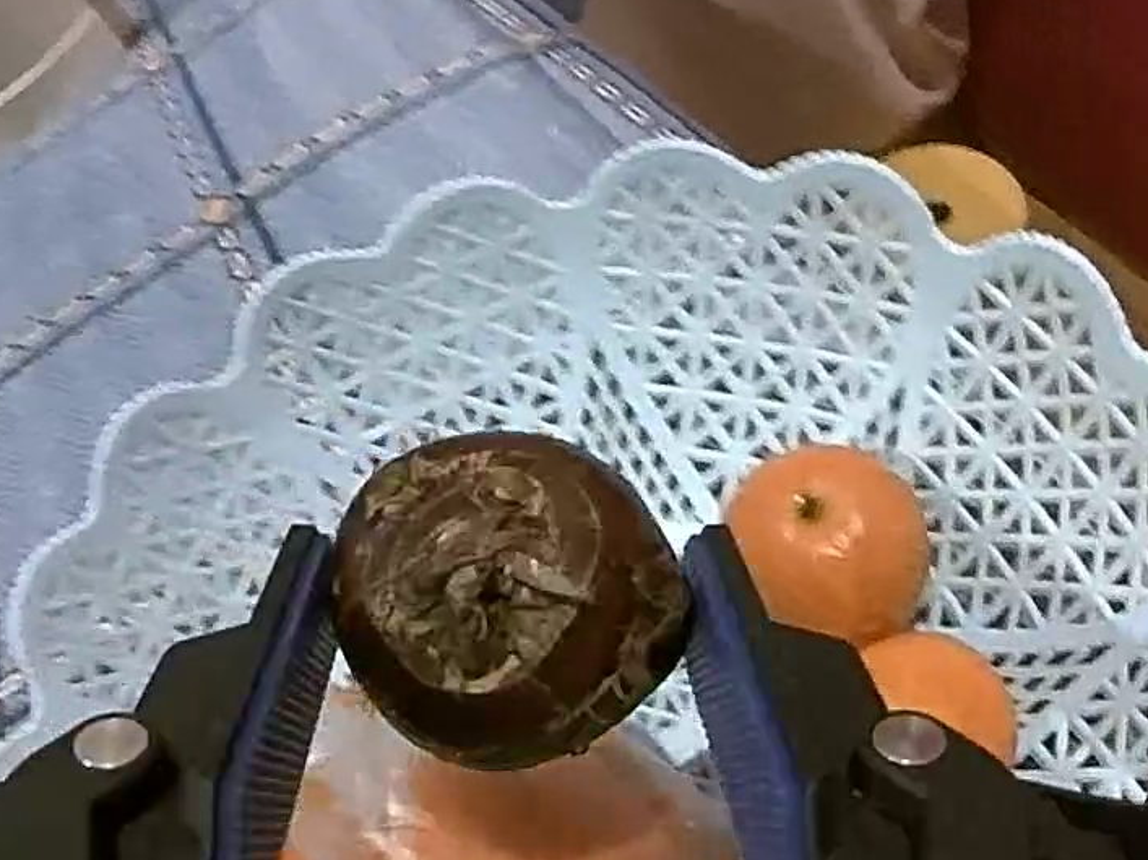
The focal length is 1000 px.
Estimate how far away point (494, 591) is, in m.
0.10
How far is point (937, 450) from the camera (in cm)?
17.5
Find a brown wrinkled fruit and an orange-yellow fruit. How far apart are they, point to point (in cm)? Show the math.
Brown wrinkled fruit: pixel (507, 584), depth: about 10.5 cm
Orange-yellow fruit: pixel (921, 672), depth: about 13.7 cm
Gap in the image plane: about 6.9 cm
Depth gap = 13.7 - 10.5 = 3.2 cm
Total distance = sqrt(gap in the image plane^2 + depth gap^2) = sqrt(6.9^2 + 3.2^2) = 7.6 cm
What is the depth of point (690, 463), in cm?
20.5
